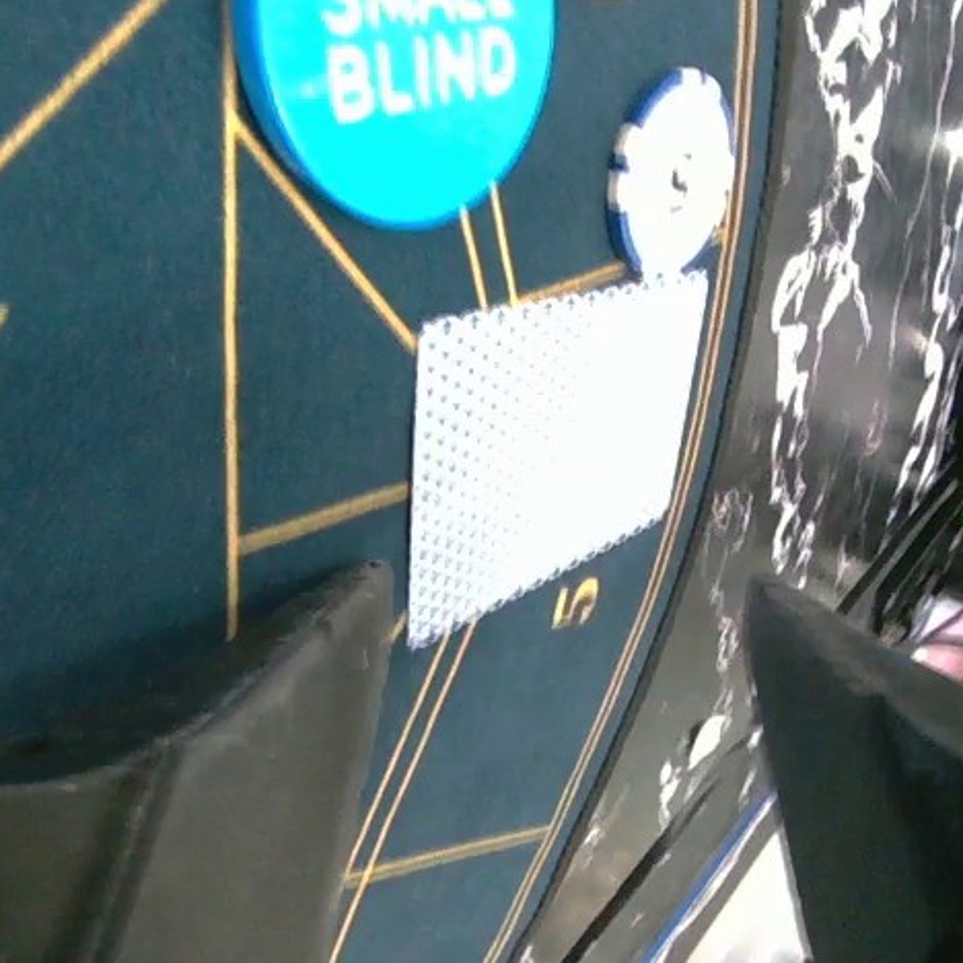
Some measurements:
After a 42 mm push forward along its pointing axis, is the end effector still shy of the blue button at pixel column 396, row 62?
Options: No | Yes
No
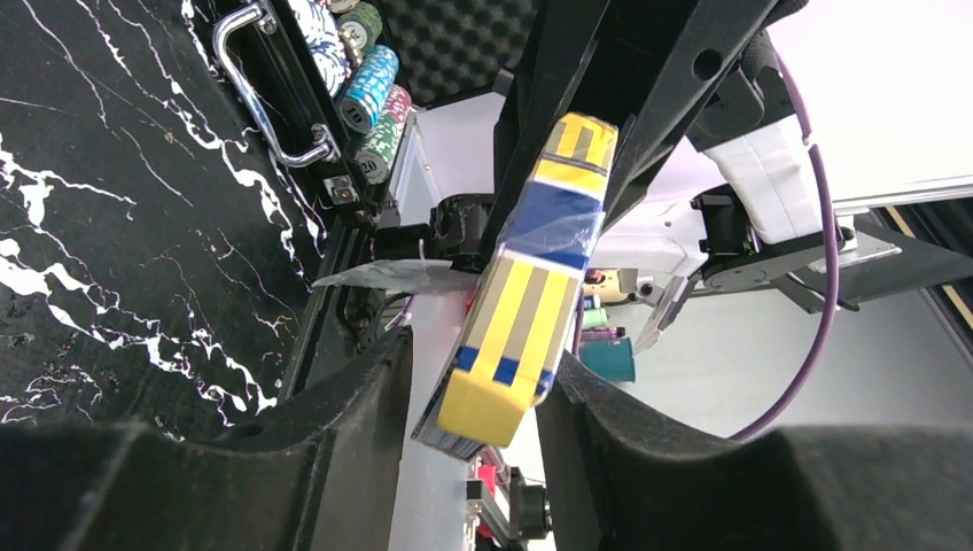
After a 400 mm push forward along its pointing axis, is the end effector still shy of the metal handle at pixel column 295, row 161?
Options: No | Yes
No
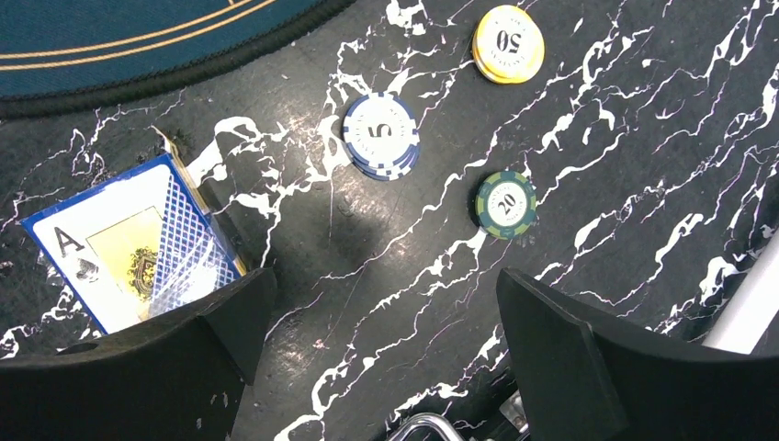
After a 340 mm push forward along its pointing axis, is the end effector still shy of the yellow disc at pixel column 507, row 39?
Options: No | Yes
No
